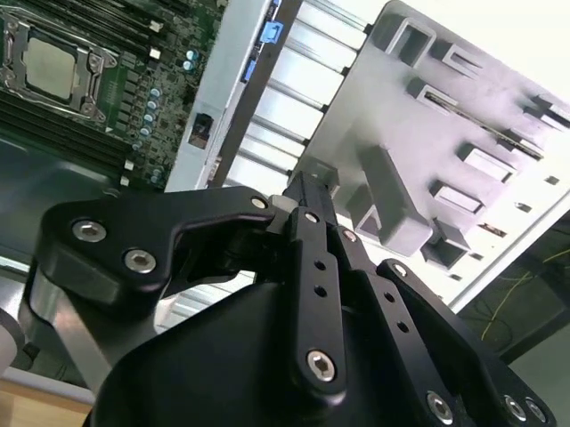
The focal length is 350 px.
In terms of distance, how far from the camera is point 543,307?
161.7 centimetres

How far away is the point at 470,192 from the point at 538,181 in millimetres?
76

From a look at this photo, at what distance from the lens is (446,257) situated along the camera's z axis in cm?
40.0

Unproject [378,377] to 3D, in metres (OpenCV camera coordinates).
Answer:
(0.021, 0.037, 0.077)

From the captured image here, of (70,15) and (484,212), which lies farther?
(484,212)

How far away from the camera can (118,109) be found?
1.107ft

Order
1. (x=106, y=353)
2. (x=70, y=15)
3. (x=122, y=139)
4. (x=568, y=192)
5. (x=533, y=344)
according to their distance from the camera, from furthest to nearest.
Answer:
(x=533, y=344)
(x=568, y=192)
(x=122, y=139)
(x=70, y=15)
(x=106, y=353)

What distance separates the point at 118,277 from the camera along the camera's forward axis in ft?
0.221

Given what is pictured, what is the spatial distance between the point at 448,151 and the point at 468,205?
67mm

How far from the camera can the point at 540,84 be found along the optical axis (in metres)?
0.328

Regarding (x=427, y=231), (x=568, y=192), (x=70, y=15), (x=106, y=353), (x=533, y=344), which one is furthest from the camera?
(x=533, y=344)

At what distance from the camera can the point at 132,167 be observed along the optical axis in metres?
0.350

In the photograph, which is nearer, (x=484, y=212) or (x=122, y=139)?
(x=122, y=139)

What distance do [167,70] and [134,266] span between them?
29.1cm

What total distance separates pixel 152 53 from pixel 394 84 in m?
0.215

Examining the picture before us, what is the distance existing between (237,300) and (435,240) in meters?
0.389

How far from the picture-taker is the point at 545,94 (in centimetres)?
32.5

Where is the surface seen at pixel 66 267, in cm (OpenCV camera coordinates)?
(-4.3, 1.1, 6.9)

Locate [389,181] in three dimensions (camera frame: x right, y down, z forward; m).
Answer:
(0.091, -0.025, 0.304)

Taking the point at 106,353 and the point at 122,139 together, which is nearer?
the point at 106,353

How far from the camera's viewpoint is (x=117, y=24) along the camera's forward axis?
0.973ft

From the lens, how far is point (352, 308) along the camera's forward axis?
0.100 meters

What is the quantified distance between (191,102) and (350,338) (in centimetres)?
29.5
